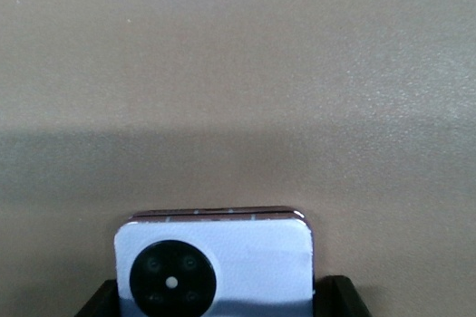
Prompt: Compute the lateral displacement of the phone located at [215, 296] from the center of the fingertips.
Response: left by 0.003 m

